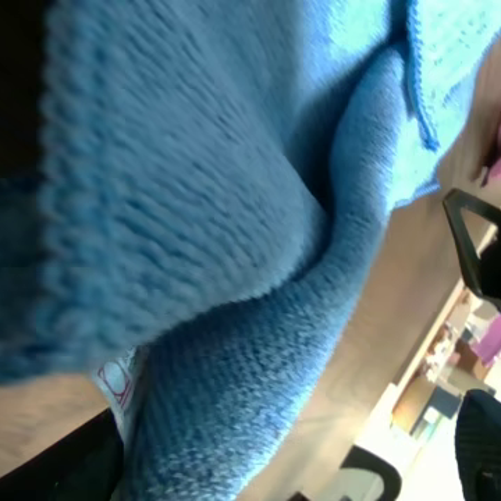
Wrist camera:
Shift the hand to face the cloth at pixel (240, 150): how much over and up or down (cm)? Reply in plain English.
About 1.1 cm to the left and 5.3 cm up.
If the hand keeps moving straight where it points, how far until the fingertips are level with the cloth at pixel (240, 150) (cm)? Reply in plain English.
It's 0.7 cm.
